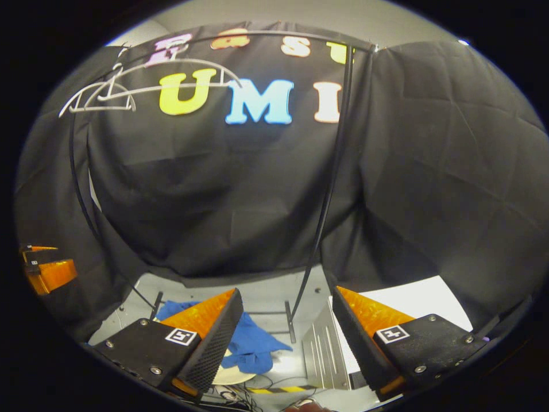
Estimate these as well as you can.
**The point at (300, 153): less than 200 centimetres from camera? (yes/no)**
yes

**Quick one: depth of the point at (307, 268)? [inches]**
about 24.3 inches

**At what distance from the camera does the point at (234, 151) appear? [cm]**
about 89.4 centimetres

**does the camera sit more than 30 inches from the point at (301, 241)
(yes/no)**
yes

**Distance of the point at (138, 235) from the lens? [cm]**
about 93.7 centimetres

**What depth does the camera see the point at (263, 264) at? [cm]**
about 120.7 centimetres

